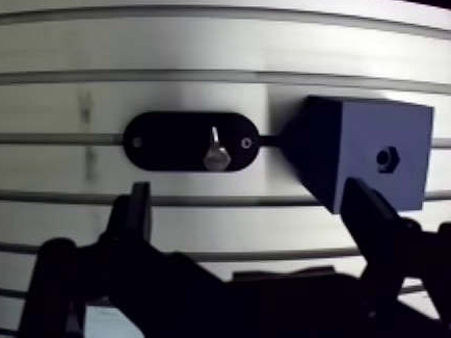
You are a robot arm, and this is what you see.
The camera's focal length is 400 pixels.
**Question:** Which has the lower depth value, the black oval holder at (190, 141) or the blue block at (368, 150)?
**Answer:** blue block

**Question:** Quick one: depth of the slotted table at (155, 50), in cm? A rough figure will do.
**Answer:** 30

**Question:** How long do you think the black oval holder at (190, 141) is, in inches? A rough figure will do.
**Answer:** 4

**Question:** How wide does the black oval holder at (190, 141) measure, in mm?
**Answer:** 44

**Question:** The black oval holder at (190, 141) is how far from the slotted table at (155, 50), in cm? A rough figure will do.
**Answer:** 7

